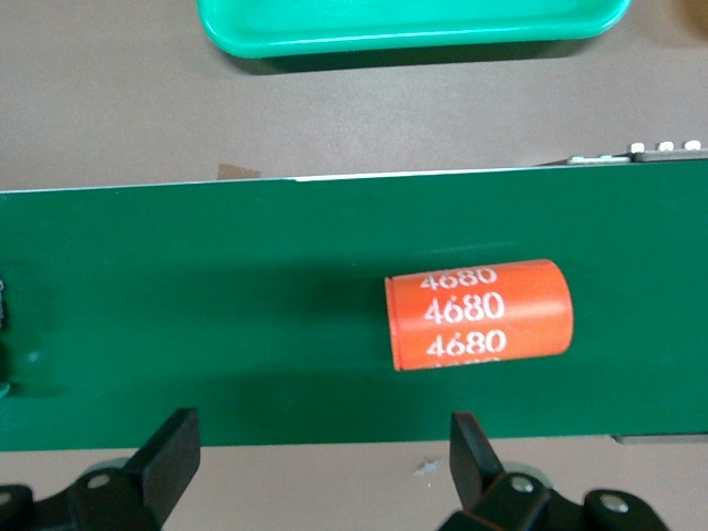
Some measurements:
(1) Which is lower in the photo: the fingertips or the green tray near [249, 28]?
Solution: the fingertips
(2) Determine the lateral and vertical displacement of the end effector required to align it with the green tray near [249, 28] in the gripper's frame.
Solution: left 5.6 centimetres, up 19.7 centimetres
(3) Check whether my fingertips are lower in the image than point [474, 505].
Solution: no
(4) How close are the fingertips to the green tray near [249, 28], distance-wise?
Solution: 24.1 centimetres
